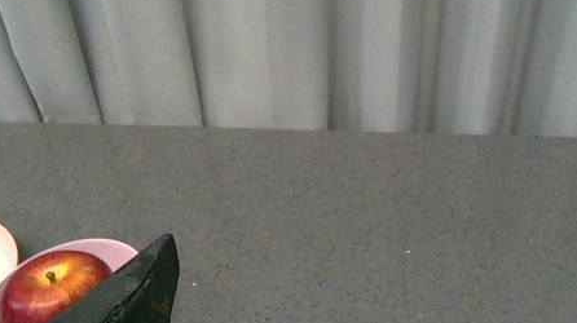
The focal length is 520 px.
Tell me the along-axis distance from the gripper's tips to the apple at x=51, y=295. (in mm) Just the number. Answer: 180
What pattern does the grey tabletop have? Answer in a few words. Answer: Fine dark speckles
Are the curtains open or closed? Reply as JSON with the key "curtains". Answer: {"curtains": "closed"}
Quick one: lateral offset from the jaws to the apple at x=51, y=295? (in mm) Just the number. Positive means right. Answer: -213
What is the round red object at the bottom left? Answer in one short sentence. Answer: It is a red apple.
